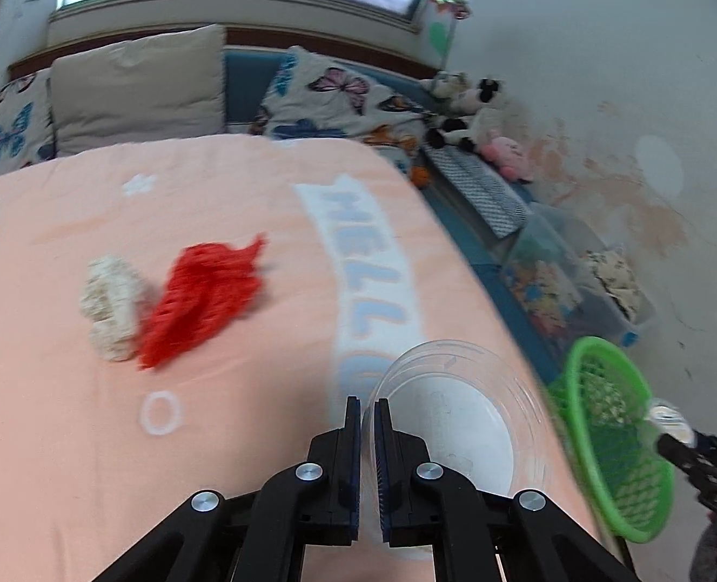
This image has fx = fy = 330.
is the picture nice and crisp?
no, it's a bit soft and blurry

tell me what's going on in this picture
a black gripper is at a clear round container on a pink cloth with crumpled red and off-white pieces, with cushions, soft toys and a green basket around it.

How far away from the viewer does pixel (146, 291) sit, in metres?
The depth is 0.168m.

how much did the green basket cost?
i can't tell the basket's price from a photo.

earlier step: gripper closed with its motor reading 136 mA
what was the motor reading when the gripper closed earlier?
136 mA

